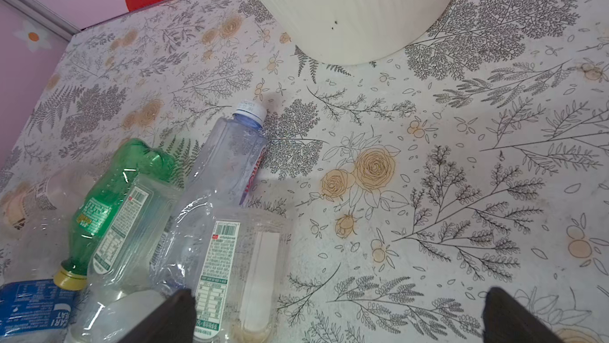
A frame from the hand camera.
how much left or right till im lined up with the white label near x=210, y=294
Give it in centimetres. Left 9.5 cm
how much left or right till im lined up with the green bottle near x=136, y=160
Give it in centimetres. Left 22.5 cm
The white label near x=210, y=294 — how far ahead of the fingertips along the approach axis? Give it in centimetres. Around 9.0 cm
How much more must the gripper move forward for its fingers to be level with the green bottle? Give it in centimetres. Around 22.9 cm
